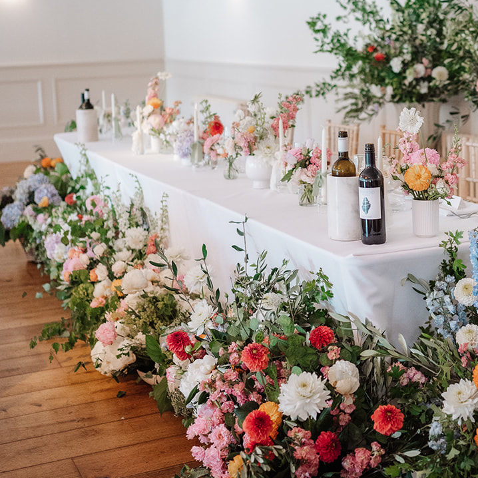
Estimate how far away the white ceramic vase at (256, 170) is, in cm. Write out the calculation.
Opposite edges: (258, 155), (258, 189)
True size ≈ 14.5 cm
Size in pixels = 189 - 155 = 34 px
Focal length ≈ 870 px
Distance = focal length · true size / size in pixels = 870 · 14.5 / 34 = 371.0 cm
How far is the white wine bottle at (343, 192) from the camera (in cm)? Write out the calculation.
Opposite edges: (340, 131), (345, 240)
True size ≈ 34.7 cm
Size in pixels = √((345 - 340)² + (240 - 131)²) = 109 px
Distance = focal length · true size / size in pixels = 870 · 34.7 / 109 = 277.0 cm
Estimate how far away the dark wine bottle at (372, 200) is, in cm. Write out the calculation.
Opposite edges: (369, 143), (373, 244)
True size ≈ 31.0 cm
Size in pixels = √((373 - 369)² + (244 - 143)²) = 101 px
Distance = focal length · true size / size in pixels = 870 · 31.0 / 101 = 267.0 cm
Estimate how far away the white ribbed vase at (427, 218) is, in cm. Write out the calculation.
Opposite edges: (425, 200), (425, 236)
True size ≈ 11.8 cm
Size in pixels = 236 - 200 = 36 px
Distance = focal length · true size / size in pixels = 870 · 11.8 / 36 = 285.2 cm
